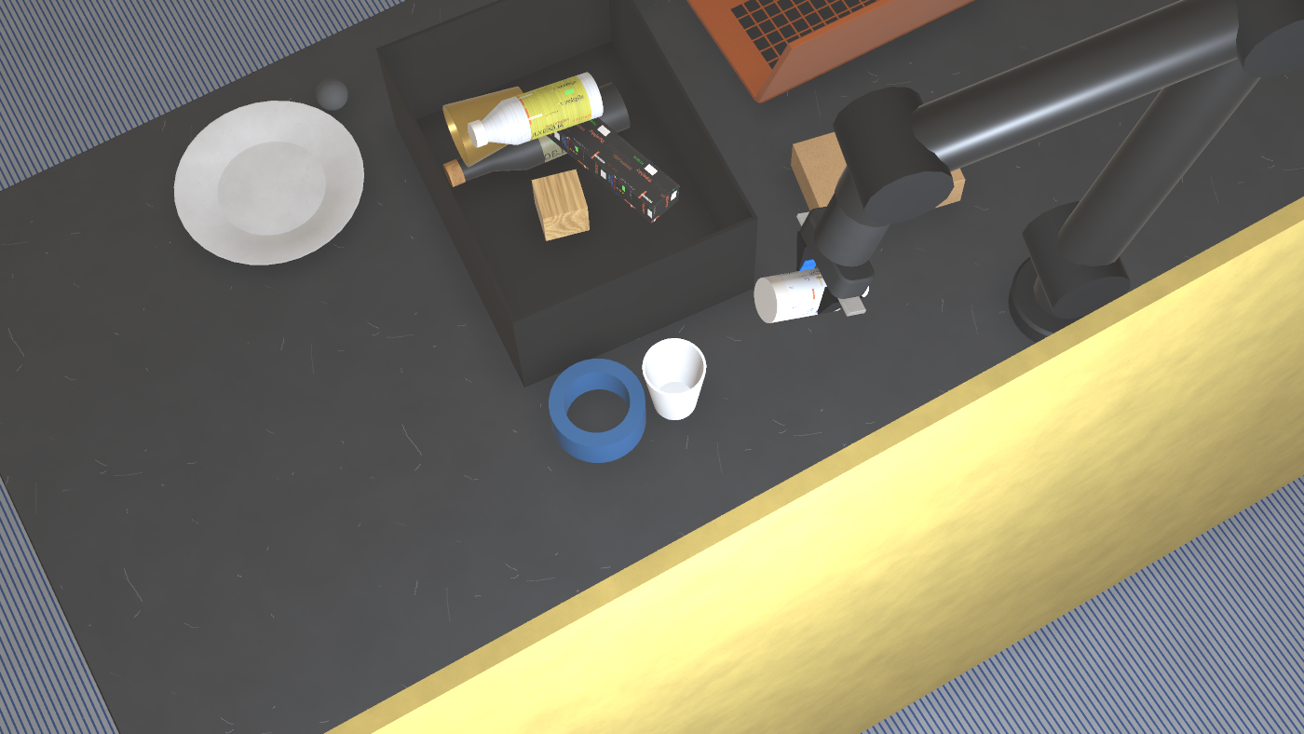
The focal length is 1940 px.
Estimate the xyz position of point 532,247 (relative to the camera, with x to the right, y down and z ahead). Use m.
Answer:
(-0.145, -0.145, 2.354)

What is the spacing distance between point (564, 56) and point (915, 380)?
24.20 inches

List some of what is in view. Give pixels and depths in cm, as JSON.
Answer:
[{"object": "ball", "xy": [332, 94], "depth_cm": 241.3}, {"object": "box", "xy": [619, 167], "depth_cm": 229.0}]

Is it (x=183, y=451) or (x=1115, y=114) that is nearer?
(x=183, y=451)

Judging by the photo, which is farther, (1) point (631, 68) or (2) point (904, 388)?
(1) point (631, 68)

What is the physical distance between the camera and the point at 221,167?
2.41 meters

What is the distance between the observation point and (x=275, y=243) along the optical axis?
2.35 m

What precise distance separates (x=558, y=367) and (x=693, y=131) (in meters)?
0.32

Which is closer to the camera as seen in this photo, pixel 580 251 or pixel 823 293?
pixel 823 293

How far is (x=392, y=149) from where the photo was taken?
2.42 m

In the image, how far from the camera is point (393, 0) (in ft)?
10.94

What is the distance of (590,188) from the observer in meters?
2.39

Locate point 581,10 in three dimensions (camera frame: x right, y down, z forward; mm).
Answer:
(-87, -439, 2393)

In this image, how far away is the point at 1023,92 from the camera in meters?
1.84

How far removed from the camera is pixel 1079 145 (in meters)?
2.40

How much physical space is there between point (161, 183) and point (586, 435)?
648 mm

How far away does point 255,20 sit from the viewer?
10.896 feet

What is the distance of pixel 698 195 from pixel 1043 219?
431 mm
